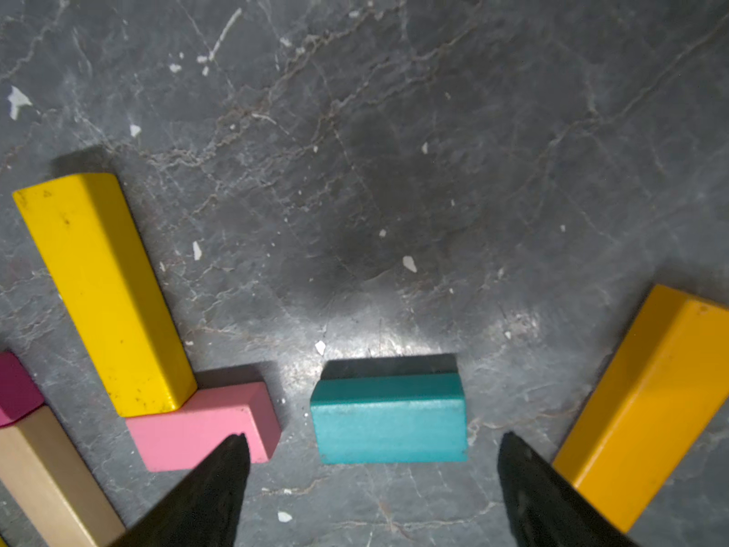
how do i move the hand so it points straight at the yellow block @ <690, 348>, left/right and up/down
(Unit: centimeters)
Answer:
The in-plane displacement between the gripper axis and the yellow block @ <690, 348> amounts to 10.0 centimeters right and 2.3 centimeters up.
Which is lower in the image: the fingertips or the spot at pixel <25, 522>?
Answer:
In the image, the spot at pixel <25, 522> appears lower than the fingertips.
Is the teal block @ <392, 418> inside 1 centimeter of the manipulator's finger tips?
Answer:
No.
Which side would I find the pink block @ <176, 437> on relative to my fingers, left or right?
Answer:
To bring the tool in line with the pink block @ <176, 437>, nudge it left.
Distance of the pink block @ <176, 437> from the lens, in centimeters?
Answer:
The camera is separated from the pink block @ <176, 437> by 13.3 centimeters.
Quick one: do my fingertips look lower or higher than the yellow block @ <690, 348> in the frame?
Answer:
In the frame, the fingertips appear lower than the yellow block @ <690, 348>.
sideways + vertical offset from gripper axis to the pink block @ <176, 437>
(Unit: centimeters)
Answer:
Aligning the claw with the pink block @ <176, 437> in the gripper's frame takes 8.9 centimeters left and 3.1 centimeters down.
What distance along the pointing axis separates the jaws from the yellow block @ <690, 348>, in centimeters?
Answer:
The axial distance from the jaws to the yellow block @ <690, 348> is 1.8 centimeters.
